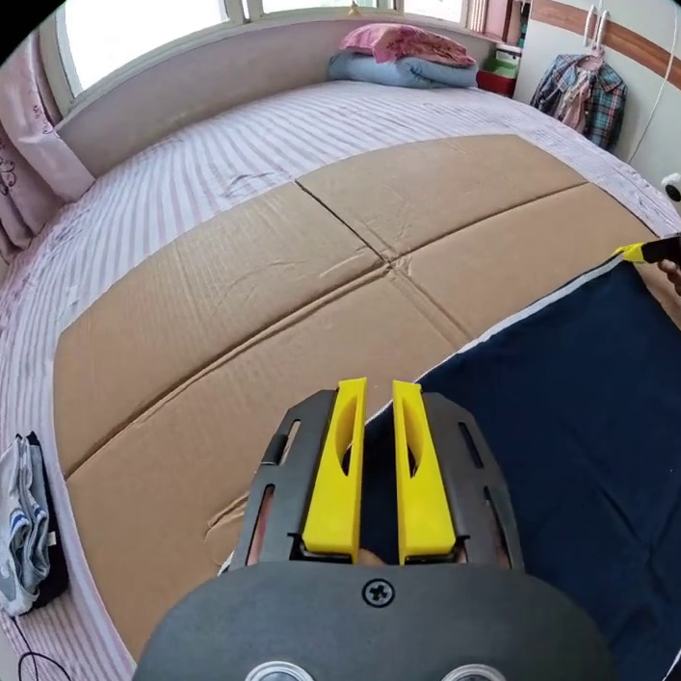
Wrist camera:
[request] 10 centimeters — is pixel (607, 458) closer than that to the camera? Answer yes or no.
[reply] No.
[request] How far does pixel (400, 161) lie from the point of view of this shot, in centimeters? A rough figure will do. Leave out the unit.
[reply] 68
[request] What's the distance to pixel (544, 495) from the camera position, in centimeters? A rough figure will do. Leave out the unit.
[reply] 24
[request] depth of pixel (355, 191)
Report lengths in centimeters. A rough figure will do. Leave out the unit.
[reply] 61
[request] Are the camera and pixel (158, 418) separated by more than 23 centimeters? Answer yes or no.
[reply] Yes.
